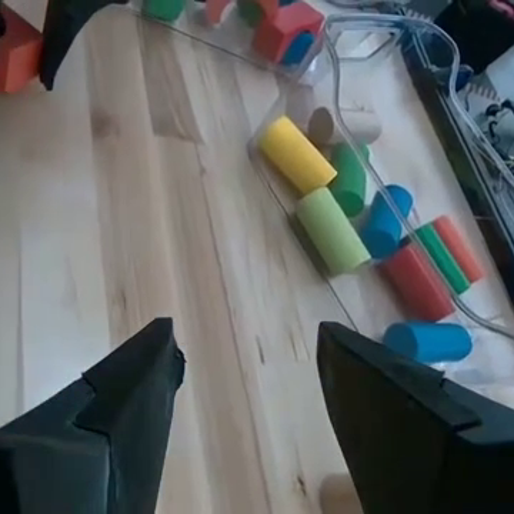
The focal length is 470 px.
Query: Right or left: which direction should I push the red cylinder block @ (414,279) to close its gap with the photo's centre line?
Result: left
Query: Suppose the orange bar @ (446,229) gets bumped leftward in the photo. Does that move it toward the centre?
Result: yes
